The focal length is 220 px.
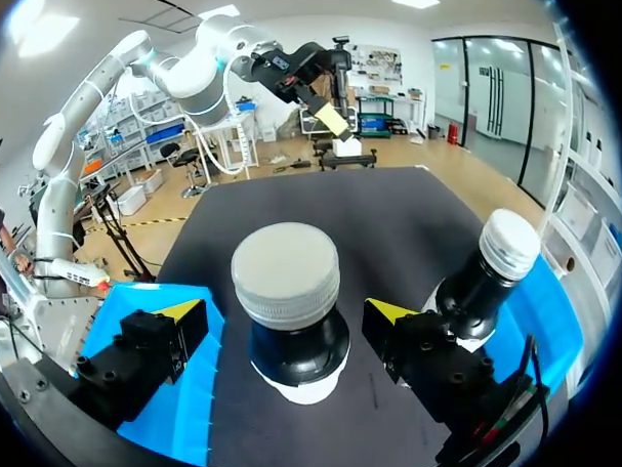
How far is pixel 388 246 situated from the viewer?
1.173 ft

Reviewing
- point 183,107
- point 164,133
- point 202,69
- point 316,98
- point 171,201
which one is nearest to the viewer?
point 316,98

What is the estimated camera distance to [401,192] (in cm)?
49.3

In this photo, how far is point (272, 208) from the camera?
45.9 cm

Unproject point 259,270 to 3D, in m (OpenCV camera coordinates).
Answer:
(-0.016, 0.012, 0.067)

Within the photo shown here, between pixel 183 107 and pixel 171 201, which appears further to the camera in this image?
pixel 171 201

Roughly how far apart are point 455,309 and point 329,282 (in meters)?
0.106

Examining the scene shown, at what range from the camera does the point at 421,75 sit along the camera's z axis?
10.488 ft

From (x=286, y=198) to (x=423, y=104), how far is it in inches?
182.94

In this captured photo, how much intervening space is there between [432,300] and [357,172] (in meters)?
0.495

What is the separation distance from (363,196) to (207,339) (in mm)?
421

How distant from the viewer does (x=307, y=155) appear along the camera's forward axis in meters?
2.819

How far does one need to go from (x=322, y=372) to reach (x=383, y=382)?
145mm

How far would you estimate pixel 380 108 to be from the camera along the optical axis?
3.429m

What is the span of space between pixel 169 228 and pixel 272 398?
193.9 centimetres

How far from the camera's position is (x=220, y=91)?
0.323 metres

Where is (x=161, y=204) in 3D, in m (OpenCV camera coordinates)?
(-1.701, -0.327, 2.037)

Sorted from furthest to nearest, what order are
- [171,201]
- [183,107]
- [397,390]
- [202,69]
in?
1. [171,201]
2. [183,107]
3. [202,69]
4. [397,390]

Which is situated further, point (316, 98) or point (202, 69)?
point (202, 69)

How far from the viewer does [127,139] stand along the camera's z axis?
9.697 ft

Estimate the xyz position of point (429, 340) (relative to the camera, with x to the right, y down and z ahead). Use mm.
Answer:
(42, 38, 61)

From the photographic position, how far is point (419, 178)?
0.547m

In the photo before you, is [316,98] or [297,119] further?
[297,119]
